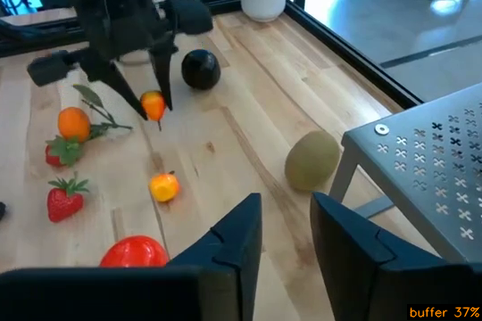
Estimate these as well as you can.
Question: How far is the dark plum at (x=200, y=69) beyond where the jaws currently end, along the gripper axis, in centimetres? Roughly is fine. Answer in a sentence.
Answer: The fingertips would draw level with the dark plum at (x=200, y=69) after a forward move of 34cm.

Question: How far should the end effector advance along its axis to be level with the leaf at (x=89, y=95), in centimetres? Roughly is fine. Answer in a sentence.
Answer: The forward offset of the leaf at (x=89, y=95) from the gripper's fingertips along the tool axis is 28cm.

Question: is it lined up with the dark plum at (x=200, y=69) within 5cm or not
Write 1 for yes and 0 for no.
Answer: 0

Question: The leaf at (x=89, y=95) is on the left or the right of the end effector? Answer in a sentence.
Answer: In the photo, the leaf at (x=89, y=95) is found to the left of the gripper.

